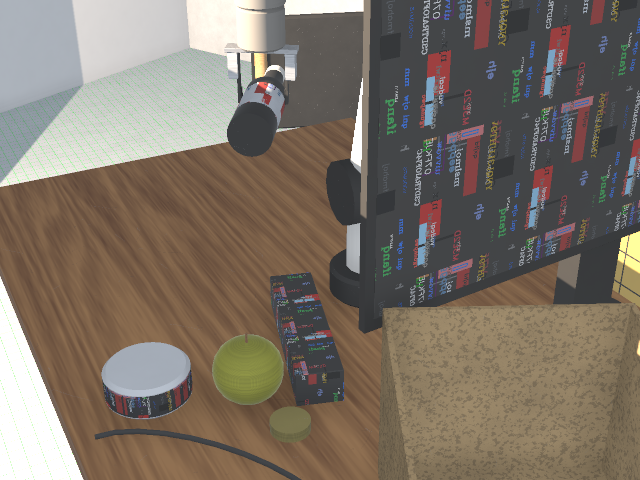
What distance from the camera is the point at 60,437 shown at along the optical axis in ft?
6.75

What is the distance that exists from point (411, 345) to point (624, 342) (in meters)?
0.17

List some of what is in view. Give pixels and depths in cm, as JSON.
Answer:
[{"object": "can", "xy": [147, 380], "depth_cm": 86.1}, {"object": "box", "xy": [306, 340], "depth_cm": 91.3}]

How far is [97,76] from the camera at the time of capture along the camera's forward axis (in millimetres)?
4220

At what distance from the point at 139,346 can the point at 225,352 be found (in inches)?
4.05

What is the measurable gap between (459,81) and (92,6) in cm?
370.4

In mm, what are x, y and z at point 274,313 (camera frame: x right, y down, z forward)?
(-50, 81, 1012)

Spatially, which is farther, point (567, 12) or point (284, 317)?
point (284, 317)

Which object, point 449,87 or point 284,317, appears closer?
point 449,87

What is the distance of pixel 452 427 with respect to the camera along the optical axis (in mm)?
776

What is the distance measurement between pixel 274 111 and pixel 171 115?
269.4cm

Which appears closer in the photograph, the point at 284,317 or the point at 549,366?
the point at 549,366

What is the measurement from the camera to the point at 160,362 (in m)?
0.89

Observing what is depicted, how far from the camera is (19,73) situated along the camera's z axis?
12.712 ft

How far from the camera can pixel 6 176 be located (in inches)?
129.59

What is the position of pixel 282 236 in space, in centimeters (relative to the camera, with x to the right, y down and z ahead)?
(-4.8, -0.5, 118.2)

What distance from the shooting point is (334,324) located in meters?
1.00

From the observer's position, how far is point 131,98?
399.8 cm
